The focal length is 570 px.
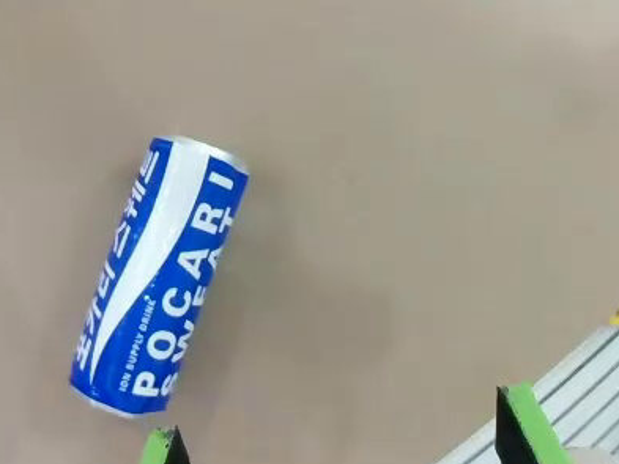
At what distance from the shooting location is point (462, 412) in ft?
1.139

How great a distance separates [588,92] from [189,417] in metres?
0.340

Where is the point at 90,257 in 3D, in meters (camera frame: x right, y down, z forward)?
(-0.119, 0.013, 0.296)

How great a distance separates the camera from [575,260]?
364 mm

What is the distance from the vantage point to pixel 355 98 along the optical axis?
327mm

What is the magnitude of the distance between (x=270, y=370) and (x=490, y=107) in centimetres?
21.2

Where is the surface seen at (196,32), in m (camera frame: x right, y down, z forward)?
(-0.064, -0.113, 0.306)

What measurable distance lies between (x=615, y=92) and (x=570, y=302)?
0.158 m

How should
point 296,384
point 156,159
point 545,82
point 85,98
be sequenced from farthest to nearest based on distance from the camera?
point 545,82 → point 296,384 → point 85,98 → point 156,159

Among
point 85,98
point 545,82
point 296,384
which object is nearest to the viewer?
point 85,98

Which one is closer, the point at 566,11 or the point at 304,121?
the point at 304,121

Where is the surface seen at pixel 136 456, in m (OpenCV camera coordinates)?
(-0.101, 0.130, 0.303)

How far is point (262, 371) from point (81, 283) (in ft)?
0.371

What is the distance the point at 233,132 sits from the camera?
1.024 feet

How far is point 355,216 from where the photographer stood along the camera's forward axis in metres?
0.329

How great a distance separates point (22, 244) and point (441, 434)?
0.911 feet

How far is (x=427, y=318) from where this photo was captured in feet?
1.116

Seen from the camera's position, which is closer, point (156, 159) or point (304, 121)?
point (156, 159)

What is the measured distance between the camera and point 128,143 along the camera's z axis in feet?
0.983

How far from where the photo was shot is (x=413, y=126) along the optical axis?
1.099 feet

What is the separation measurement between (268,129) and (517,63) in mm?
173

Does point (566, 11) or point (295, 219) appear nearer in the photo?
point (295, 219)

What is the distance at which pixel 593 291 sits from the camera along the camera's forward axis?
0.368 metres
